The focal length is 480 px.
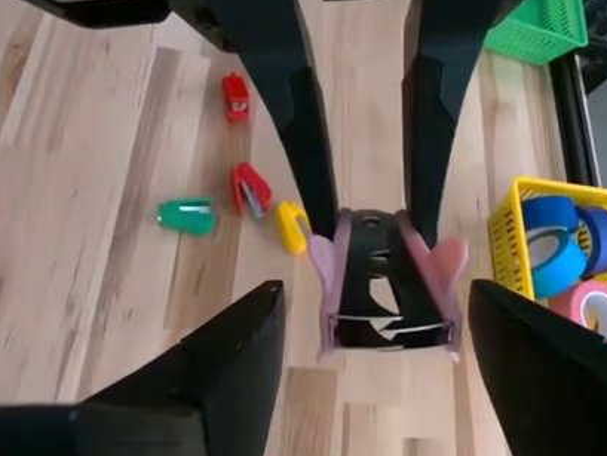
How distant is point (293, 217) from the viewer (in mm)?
367

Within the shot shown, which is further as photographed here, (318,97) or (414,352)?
(414,352)

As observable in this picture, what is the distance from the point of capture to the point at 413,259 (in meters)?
0.121

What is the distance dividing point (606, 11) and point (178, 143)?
1.578 meters

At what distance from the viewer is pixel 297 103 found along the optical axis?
0.122 meters

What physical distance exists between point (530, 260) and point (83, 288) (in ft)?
1.082

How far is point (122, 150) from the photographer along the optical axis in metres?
0.370

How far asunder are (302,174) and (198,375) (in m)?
0.071

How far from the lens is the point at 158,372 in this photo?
2.66 inches

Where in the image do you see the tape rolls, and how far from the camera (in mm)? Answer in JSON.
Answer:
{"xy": [572, 251], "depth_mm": 360}

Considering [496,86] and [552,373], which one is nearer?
[552,373]

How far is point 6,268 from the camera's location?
1.068 feet

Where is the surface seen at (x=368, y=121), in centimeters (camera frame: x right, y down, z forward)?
(6.0, -9.7, 43.3)

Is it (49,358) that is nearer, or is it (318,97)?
(318,97)

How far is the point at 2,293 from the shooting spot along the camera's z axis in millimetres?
320

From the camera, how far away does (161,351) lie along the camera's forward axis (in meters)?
0.331

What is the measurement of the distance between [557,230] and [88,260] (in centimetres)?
35.3

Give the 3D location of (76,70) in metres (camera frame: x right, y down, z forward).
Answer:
(-0.175, -0.122, 0.381)
